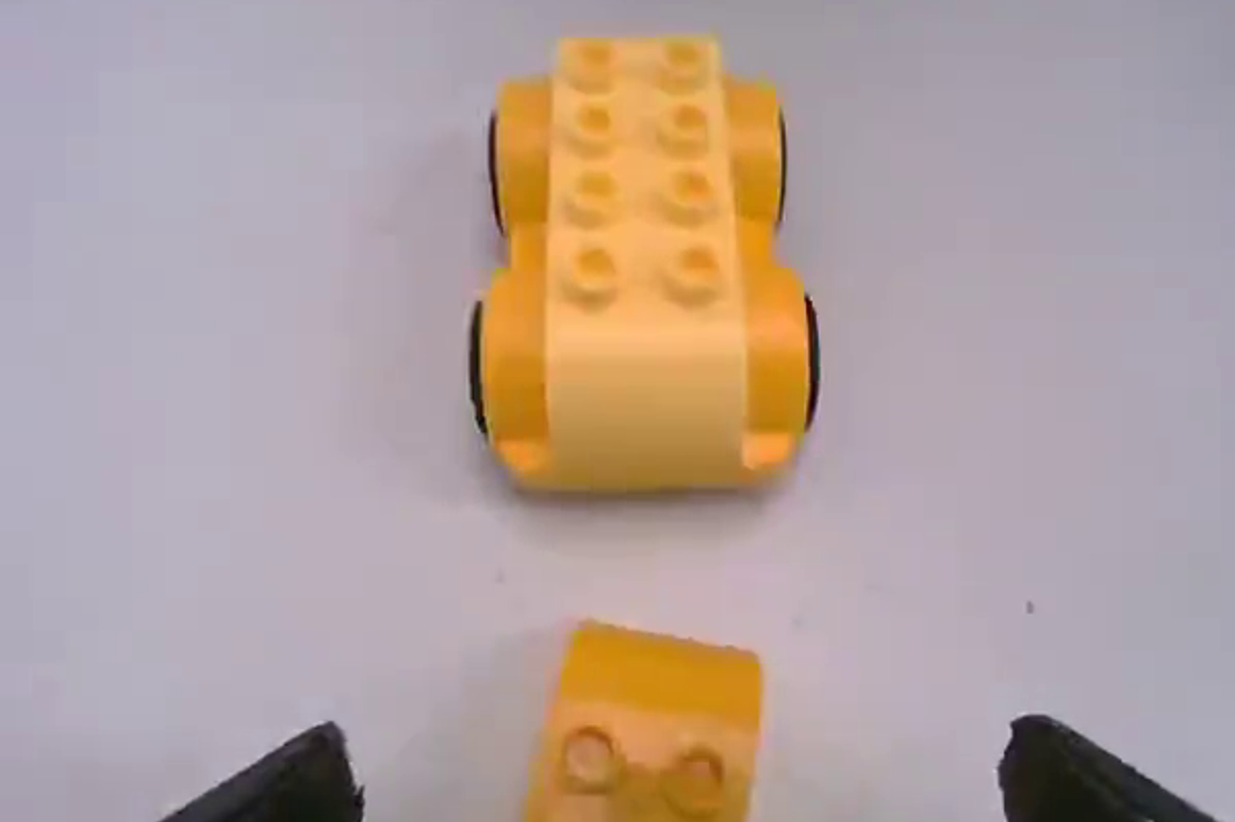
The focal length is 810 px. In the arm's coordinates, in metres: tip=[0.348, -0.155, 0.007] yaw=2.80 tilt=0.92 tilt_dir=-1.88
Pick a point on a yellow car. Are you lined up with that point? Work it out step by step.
Yellow car: at (644, 355)
Spot straight below the gripper: (687, 781)
Error right in the picture ~ -0.005 m
Error up in the picture ~ 0.063 m
Picture right, in the arm's axes = (cos(yaw), sin(yaw)) = (cos(2.80), sin(2.80)) = (-0.942, 0.335)
Picture up, in the arm's axes = (-sin(yaw), cos(yaw)) = (-0.335, -0.942)
Move = error right * picture right + error up * picture up = -0.005 * (-0.942, 0.335) + 0.063 * (-0.335, -0.942) = (-0.016, -0.061) m
Goal = tip + move = (0.348, -0.155) + (-0.016, -0.061) = (0.332, -0.216) m
Length of the move = sqrt((-0.016)**2 + (-0.061)**2) = 0.063 m
Lined up (within 0.02 m)? 0.063 >= 0.02, so no
